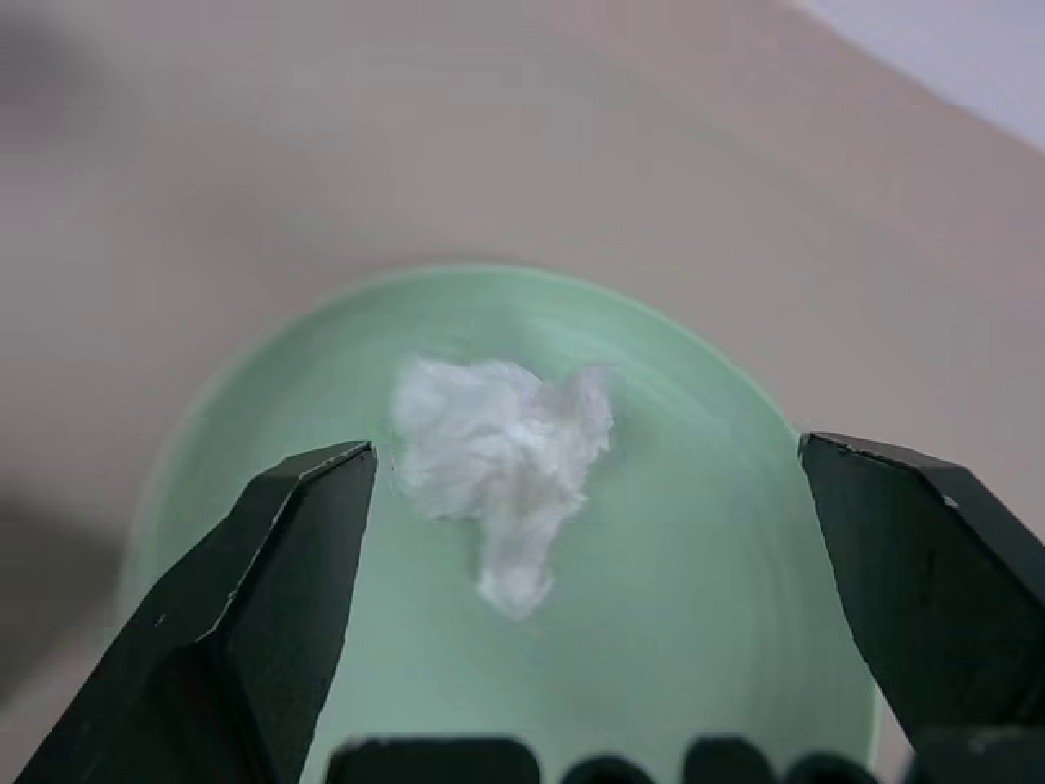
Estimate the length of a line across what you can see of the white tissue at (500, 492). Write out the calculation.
Actual span: about 7.1 cm
Edges: (498, 608), (503, 361)
Span in pixels = sqrt((503 - 498)^2 + (608 - 361)^2) = 247 px
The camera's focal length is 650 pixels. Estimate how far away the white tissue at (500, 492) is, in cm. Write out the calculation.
Distance from the camera = focal length * actual span / span in pixels = 650 * 7.1 / 247 = 18.7 cm
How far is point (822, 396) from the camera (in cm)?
23.7
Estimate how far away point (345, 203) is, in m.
0.230
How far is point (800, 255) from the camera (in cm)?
28.2
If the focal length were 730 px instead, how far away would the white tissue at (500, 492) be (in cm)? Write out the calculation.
Distance from the camera = focal length * actual span / span in pixels = 730 * 7.1 / 247 = 21.0 cm
